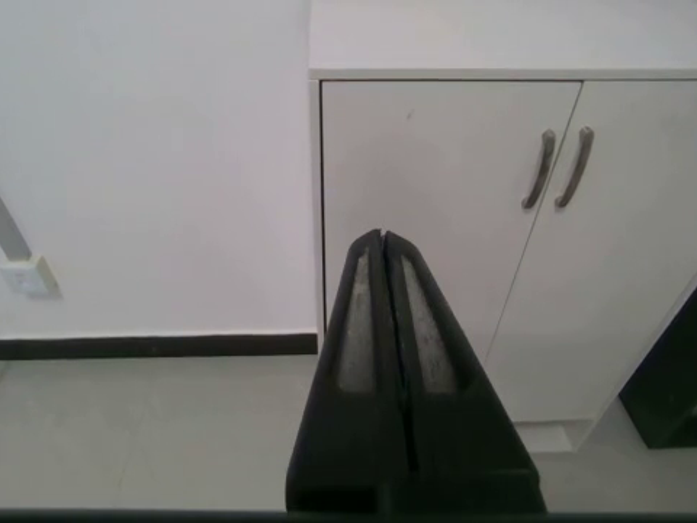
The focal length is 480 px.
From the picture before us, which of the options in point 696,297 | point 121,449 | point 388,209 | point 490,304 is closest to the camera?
point 388,209

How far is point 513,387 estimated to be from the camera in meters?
0.89

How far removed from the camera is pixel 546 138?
21.11 inches

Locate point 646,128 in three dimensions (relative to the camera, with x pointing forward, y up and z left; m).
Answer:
(0.542, 0.152, -0.341)

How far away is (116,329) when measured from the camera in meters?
1.17

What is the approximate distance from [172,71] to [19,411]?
908mm

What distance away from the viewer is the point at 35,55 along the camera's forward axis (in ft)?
2.44

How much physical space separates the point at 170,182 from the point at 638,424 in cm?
118.8

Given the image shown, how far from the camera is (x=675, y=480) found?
106.5 cm

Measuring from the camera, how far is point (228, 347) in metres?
1.22

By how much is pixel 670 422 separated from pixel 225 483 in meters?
0.98

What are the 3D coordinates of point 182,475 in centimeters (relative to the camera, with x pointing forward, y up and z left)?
(103.2, -47.3, 36.7)

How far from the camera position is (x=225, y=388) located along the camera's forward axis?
1.18 metres

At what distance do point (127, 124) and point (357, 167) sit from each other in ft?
1.65

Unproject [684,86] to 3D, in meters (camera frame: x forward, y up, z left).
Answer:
(0.510, 0.188, -0.362)

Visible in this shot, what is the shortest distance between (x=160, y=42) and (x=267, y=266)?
49.2 centimetres

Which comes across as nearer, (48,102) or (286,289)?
(48,102)

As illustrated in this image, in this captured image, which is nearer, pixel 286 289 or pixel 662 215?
pixel 662 215

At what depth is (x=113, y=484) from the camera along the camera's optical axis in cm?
101.3

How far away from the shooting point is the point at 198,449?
1.07 metres

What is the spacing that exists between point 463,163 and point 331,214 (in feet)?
0.55

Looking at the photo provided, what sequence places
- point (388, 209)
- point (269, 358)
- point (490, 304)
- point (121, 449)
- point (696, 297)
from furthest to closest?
1. point (269, 358)
2. point (121, 449)
3. point (696, 297)
4. point (490, 304)
5. point (388, 209)
